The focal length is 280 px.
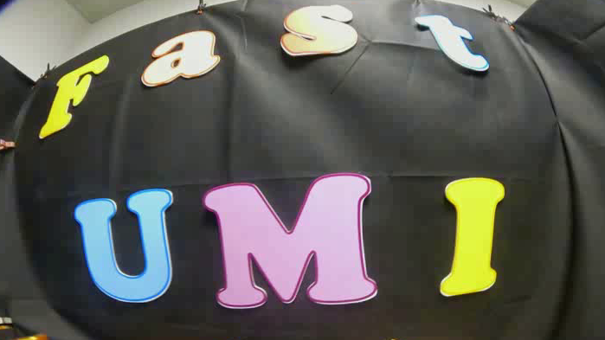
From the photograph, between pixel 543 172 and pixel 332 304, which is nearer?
pixel 332 304

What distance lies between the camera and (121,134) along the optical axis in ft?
1.959

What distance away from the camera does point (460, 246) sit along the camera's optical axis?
22.19 inches

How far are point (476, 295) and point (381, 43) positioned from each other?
85.3cm

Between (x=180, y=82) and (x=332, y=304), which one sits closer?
(x=332, y=304)

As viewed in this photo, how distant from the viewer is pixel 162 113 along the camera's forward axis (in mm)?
623

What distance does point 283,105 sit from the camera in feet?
2.159

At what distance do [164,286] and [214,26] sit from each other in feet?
2.828

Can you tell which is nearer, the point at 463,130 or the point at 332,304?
the point at 332,304

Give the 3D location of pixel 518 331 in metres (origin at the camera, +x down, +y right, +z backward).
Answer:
(0.497, 0.652, -0.500)

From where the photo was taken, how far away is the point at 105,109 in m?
0.604

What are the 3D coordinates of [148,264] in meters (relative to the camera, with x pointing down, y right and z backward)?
(0.227, -0.362, -0.538)

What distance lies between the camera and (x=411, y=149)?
24.81 inches

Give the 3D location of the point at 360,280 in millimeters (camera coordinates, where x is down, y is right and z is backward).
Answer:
(261, 124, -532)

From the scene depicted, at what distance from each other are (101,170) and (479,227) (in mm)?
945

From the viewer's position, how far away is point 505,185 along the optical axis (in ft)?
2.026

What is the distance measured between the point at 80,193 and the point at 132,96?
313 mm

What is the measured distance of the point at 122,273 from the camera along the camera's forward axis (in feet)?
1.707

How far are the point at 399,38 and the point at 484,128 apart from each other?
1.361 ft

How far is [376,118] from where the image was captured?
2.156 feet

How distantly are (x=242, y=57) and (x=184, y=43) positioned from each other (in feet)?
0.686
